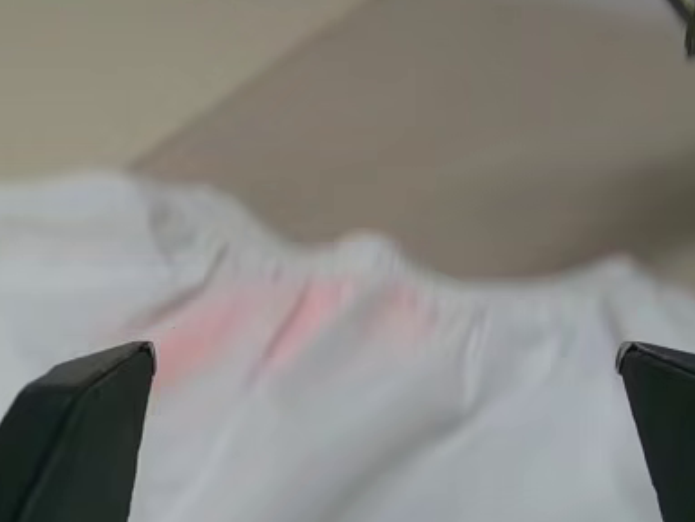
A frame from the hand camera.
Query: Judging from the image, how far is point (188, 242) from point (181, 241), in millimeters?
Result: 4 millimeters
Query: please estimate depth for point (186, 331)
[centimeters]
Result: 27.2 centimeters
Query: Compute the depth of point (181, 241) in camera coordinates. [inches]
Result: 13.0 inches
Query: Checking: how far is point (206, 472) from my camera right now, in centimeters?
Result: 20.3 centimeters
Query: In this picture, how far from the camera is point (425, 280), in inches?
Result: 12.5 inches
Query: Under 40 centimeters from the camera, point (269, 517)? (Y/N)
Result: Y
